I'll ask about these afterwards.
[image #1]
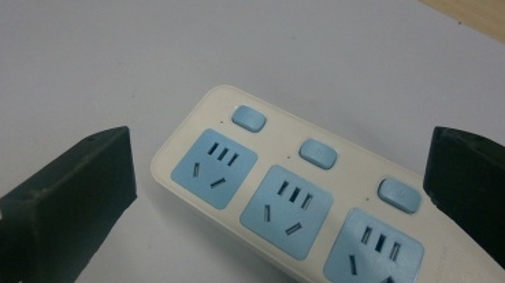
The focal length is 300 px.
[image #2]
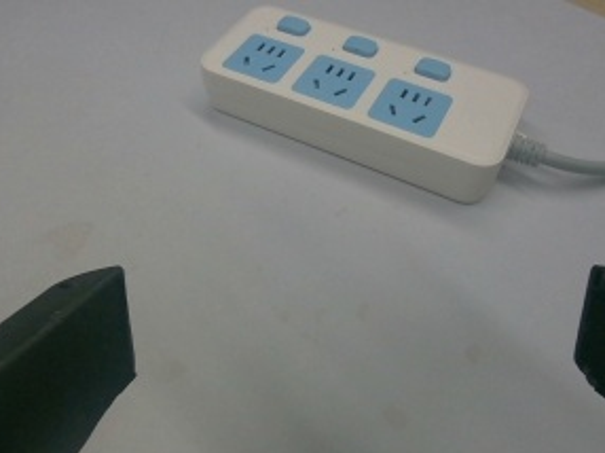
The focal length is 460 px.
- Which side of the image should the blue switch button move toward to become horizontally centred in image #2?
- left
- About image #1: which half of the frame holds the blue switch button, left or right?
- right
